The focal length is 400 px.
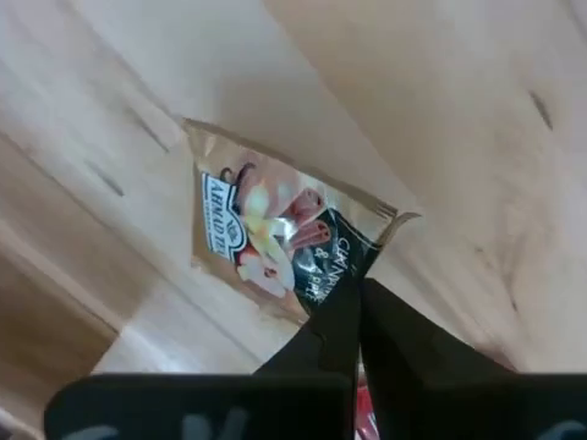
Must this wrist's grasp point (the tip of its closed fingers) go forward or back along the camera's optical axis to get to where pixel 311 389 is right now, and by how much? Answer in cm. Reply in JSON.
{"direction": "back", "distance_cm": 7.3}

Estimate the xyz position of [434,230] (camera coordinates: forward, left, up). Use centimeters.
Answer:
(13.2, -4.8, -0.4)

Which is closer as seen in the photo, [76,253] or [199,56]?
[199,56]

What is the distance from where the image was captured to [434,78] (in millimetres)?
110

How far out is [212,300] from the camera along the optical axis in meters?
0.16

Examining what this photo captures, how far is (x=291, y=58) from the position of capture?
0.12 m

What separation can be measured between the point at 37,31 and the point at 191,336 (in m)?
0.12

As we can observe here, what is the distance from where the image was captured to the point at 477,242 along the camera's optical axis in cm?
13.2

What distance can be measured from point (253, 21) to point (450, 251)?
0.316 ft

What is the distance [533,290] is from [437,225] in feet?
0.15

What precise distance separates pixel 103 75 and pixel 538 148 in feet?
0.44

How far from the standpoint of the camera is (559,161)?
115 millimetres

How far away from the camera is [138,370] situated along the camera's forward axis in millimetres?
191

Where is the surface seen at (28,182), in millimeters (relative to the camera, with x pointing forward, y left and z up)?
(151, 97, 14)

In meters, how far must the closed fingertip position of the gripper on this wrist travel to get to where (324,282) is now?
0.01

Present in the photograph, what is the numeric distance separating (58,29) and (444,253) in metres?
0.14

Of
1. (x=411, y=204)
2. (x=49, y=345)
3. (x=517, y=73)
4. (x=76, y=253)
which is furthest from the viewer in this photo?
(x=49, y=345)

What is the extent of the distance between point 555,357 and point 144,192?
0.553ft

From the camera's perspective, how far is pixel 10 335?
18.5 cm

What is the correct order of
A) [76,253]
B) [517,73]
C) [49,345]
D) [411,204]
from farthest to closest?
1. [49,345]
2. [76,253]
3. [411,204]
4. [517,73]

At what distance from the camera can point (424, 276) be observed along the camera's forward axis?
0.464 ft

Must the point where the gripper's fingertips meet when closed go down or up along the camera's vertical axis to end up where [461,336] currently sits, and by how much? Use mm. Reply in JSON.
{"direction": "down", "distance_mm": 27}

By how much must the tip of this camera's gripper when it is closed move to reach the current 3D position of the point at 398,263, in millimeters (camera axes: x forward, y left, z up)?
(32, -20, 4)

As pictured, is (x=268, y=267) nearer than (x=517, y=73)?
No

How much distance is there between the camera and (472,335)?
0.492ft

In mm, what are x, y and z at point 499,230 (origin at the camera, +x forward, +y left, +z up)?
(128, -69, -4)
